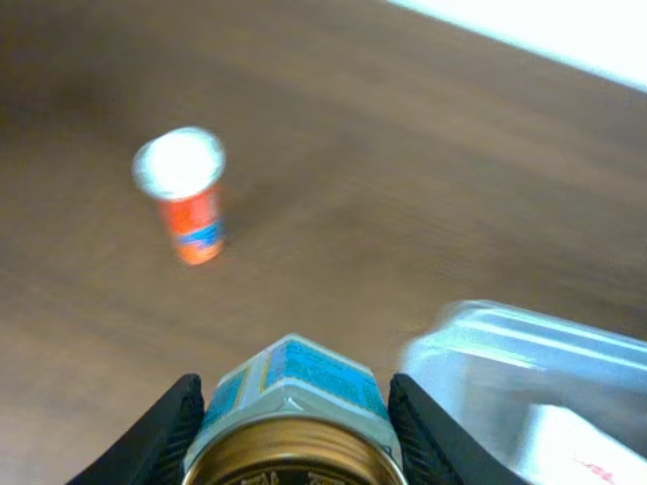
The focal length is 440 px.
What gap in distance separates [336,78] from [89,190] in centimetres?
24.7

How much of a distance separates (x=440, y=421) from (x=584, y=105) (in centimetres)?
50.5

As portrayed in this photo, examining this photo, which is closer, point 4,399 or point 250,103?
point 4,399

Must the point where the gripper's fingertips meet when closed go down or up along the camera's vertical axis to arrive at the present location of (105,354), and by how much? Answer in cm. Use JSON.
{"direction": "down", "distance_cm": 4.7}

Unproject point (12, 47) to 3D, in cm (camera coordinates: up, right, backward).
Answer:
(17.6, -28.0, -37.8)

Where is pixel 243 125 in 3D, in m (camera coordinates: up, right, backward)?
(0.105, -0.073, -0.391)

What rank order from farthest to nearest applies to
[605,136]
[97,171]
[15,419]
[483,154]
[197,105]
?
[605,136]
[483,154]
[197,105]
[97,171]
[15,419]

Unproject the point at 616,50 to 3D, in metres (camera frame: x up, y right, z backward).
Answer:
(0.198, 0.302, -0.462)

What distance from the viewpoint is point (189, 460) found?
72mm

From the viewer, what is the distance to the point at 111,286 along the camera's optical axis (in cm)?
32.2

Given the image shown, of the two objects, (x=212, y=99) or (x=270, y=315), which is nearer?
(x=270, y=315)

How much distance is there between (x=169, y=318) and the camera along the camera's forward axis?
322mm

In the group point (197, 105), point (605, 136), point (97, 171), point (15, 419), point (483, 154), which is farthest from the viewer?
point (605, 136)

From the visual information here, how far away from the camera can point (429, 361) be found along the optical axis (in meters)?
0.346

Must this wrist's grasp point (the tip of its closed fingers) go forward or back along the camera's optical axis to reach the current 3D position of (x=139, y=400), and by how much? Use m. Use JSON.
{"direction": "forward", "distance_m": 0.204}

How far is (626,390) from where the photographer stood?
0.366 m

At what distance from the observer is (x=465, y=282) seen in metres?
0.375

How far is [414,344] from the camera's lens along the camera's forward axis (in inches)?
13.73

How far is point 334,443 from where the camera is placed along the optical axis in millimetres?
70

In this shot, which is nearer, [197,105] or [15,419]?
[15,419]

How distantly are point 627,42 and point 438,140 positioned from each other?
8.86 inches

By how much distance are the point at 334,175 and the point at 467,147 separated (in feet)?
0.446

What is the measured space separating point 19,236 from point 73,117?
0.112 metres

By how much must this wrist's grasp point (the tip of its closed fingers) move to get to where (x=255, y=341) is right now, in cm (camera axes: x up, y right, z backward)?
(-4.1, -4.6, -23.3)

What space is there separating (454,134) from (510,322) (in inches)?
7.23

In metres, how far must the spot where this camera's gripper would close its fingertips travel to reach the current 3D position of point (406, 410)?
0.025

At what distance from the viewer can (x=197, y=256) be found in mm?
326
